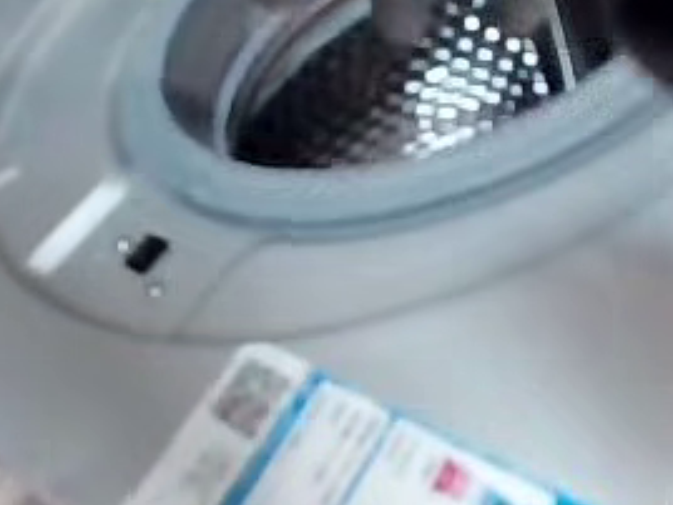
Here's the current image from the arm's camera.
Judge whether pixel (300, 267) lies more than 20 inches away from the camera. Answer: No
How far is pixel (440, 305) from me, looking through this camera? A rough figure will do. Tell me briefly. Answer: 9 inches, roughly.
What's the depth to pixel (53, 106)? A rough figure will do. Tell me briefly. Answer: About 16 inches from the camera.
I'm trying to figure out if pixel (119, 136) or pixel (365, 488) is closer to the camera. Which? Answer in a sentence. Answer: It's pixel (365, 488).
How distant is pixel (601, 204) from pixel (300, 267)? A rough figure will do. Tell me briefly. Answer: roughly 4 inches
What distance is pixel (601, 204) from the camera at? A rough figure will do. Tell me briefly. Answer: Close to 9 inches.
